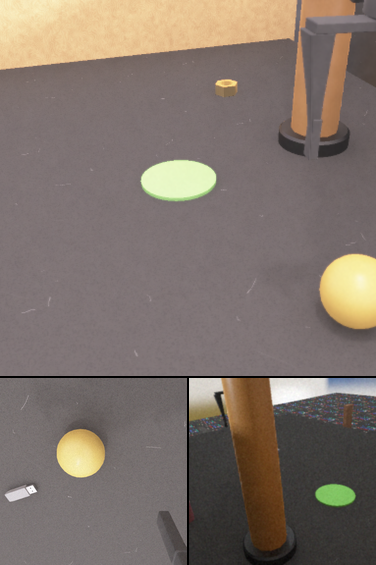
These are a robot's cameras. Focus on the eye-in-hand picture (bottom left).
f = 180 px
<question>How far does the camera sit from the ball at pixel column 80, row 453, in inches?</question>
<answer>7.3 inches</answer>
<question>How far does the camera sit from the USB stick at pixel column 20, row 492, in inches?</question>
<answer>10.5 inches</answer>
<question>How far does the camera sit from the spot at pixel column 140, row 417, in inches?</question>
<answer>8.5 inches</answer>
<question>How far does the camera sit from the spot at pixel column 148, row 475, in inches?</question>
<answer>9.9 inches</answer>
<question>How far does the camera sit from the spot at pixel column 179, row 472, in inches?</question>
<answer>9.7 inches</answer>
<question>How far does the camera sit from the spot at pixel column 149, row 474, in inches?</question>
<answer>9.9 inches</answer>
